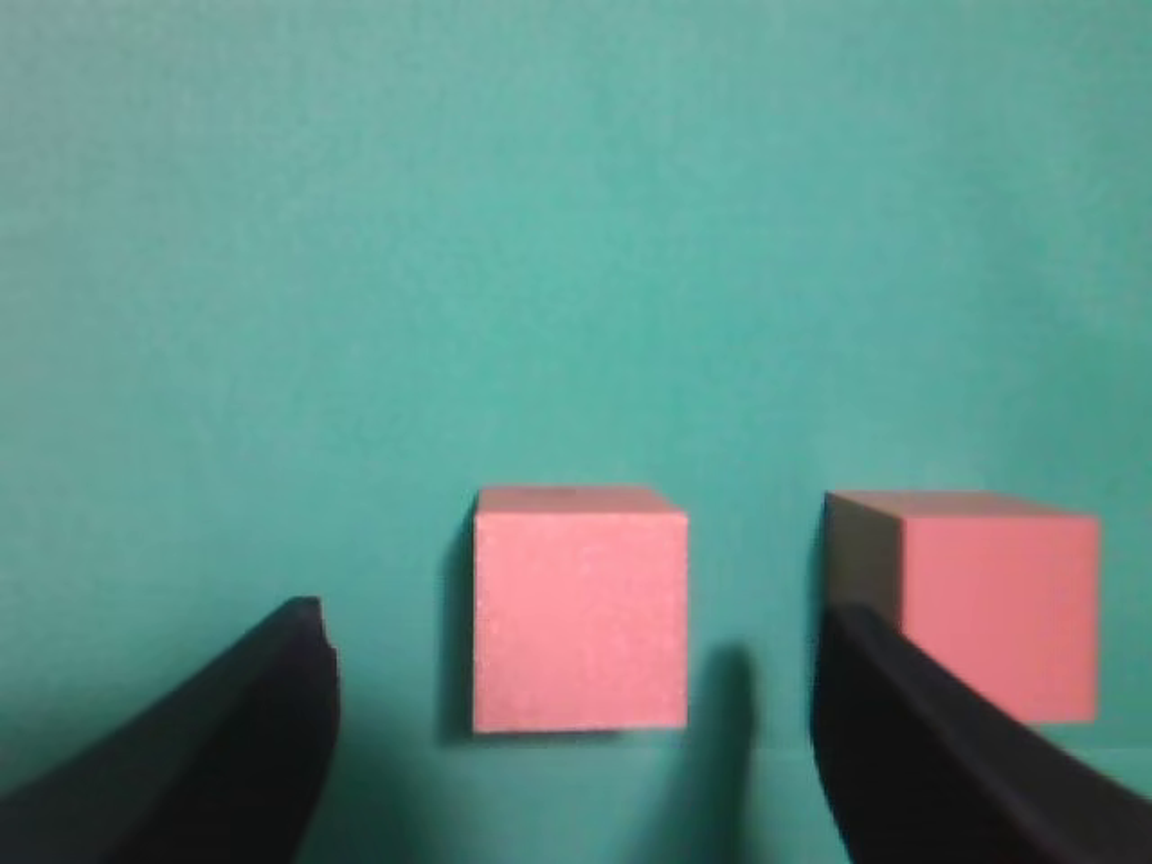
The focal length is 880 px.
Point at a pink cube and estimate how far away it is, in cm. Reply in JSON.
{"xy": [582, 566], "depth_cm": 12.5}
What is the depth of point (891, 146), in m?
0.164
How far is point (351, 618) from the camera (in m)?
0.152
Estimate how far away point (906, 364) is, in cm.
16.1
